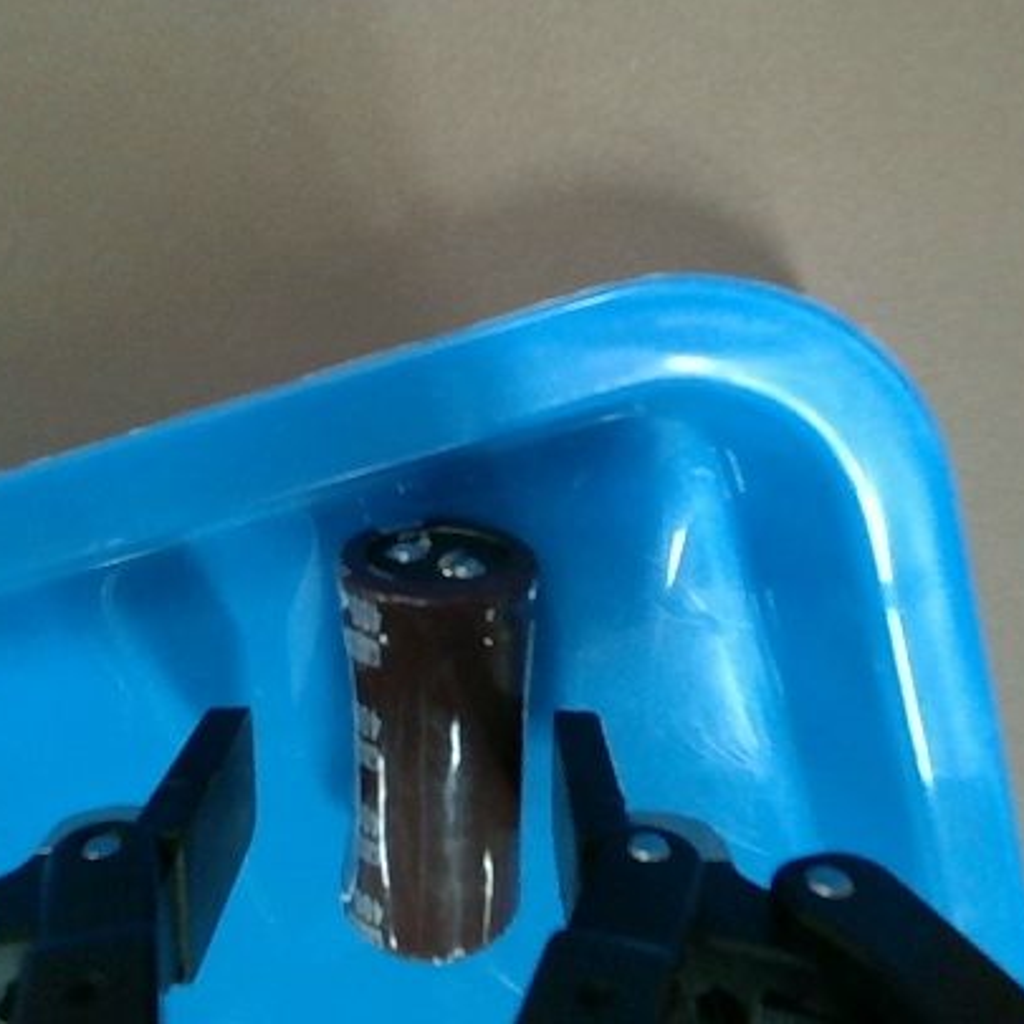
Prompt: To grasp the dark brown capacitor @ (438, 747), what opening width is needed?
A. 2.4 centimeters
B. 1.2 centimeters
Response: A

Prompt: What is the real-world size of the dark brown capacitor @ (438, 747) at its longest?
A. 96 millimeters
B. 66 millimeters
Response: B

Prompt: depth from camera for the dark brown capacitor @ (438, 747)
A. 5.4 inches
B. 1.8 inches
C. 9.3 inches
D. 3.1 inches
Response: A

